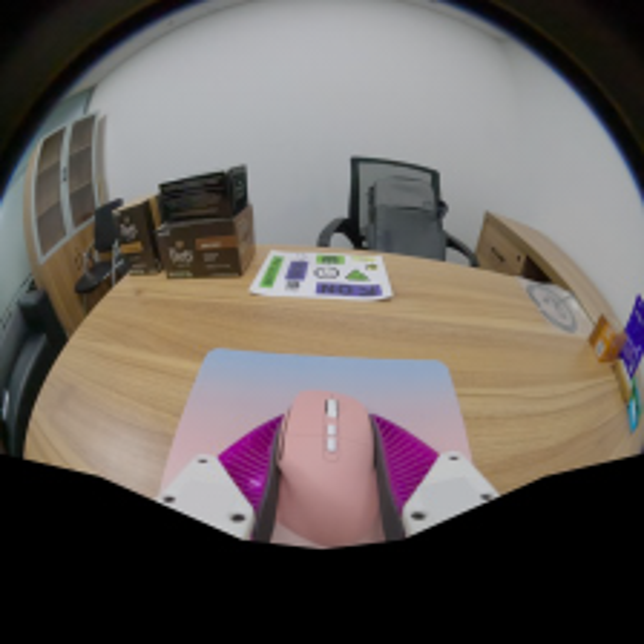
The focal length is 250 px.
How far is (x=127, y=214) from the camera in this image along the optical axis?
31.6 cm

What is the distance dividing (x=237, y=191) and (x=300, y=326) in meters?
0.220

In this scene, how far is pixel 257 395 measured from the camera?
22.1cm

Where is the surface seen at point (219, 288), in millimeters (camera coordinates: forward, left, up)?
(360, 156, 50)

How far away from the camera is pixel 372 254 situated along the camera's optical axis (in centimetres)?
44.9

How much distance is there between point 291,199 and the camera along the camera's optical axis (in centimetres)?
144.4

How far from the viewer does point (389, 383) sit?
23.4 centimetres

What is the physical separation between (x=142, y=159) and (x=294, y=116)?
4.083 ft

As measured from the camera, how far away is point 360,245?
112.0 centimetres

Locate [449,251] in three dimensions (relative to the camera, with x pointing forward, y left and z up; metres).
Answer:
(1.516, -0.870, 0.477)

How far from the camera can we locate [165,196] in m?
0.303

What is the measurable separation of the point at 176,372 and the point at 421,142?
1581 mm

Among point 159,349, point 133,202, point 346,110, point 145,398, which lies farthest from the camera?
point 346,110

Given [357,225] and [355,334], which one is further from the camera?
[357,225]

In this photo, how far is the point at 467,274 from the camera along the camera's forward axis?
1.378 ft

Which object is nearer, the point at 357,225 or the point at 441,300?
the point at 441,300

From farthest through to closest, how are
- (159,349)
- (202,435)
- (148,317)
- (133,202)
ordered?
(133,202), (148,317), (159,349), (202,435)

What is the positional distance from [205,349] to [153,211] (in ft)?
0.958

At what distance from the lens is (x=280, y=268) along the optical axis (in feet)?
1.327

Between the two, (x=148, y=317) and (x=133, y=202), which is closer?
(x=148, y=317)

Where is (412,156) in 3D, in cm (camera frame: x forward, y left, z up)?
(117.4, -53.0, 96.8)

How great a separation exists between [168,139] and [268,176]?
0.890 meters

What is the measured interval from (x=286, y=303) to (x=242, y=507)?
284 mm
